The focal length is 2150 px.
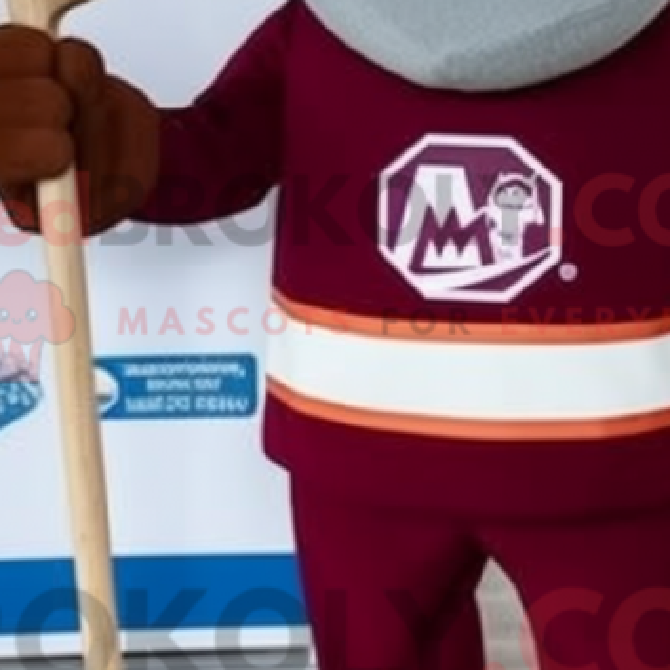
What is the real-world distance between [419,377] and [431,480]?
0.10 meters

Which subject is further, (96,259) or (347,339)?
(96,259)

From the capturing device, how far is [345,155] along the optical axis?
219cm

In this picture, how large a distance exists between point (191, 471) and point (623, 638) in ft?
3.63

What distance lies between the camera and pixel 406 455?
2160mm

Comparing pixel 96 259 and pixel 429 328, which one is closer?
pixel 429 328

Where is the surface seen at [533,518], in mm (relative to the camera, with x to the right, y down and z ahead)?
(197, 182, 2141)

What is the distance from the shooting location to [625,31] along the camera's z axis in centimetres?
207

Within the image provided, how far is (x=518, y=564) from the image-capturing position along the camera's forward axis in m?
2.19

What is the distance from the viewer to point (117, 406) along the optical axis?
3.11 meters

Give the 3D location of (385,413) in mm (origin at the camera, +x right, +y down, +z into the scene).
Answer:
(51, 79, 2165)

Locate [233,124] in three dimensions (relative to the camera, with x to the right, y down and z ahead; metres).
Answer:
(-0.11, -0.23, 2.30)

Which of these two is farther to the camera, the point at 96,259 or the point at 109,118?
the point at 96,259

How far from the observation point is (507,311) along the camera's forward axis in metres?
2.12

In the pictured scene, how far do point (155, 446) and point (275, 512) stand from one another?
0.21 m

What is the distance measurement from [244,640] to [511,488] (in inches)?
46.9

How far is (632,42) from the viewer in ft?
7.02

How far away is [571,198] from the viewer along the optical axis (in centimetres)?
211

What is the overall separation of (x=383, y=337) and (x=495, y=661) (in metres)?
1.28

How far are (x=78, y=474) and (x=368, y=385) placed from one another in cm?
30

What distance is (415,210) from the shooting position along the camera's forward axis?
2.13 meters
